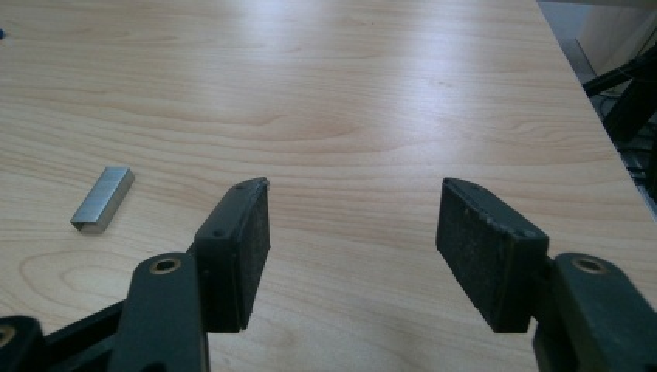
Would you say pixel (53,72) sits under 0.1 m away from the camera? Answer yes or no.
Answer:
no
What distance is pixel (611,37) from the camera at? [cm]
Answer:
150.1
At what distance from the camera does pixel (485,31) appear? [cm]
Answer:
30.8
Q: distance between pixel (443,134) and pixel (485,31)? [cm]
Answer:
16.7
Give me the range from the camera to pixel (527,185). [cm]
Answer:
17.7
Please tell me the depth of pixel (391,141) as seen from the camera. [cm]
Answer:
20.2
